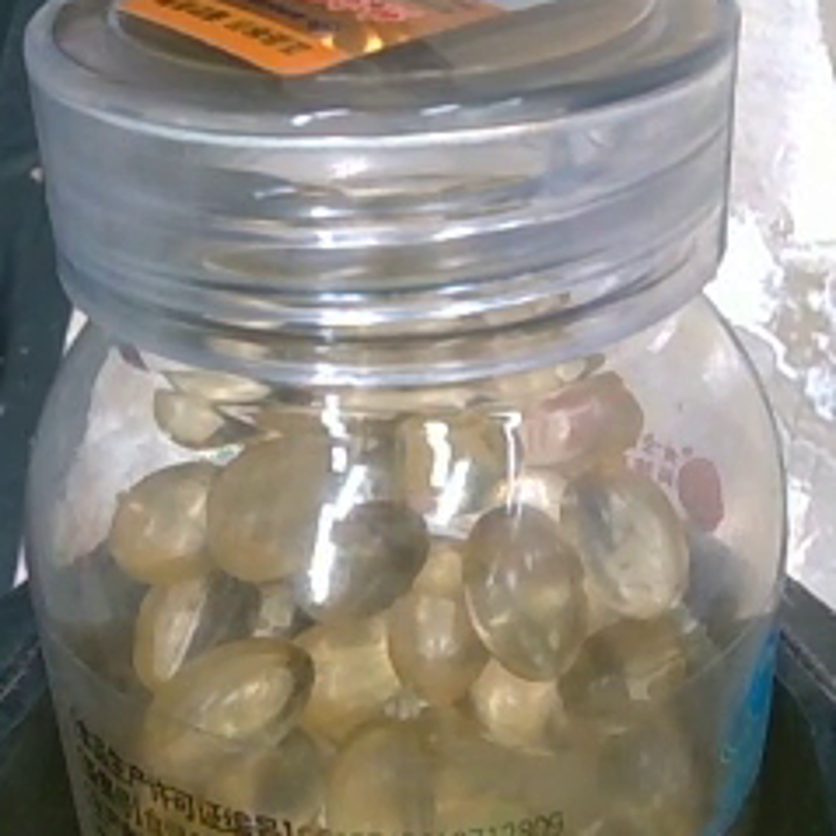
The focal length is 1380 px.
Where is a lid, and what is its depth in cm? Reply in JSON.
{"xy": [351, 155], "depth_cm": 6.1}
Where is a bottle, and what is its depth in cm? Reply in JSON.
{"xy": [404, 470], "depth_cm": 7.0}
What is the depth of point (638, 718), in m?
0.08
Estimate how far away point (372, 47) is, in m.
0.07
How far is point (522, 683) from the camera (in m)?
0.07
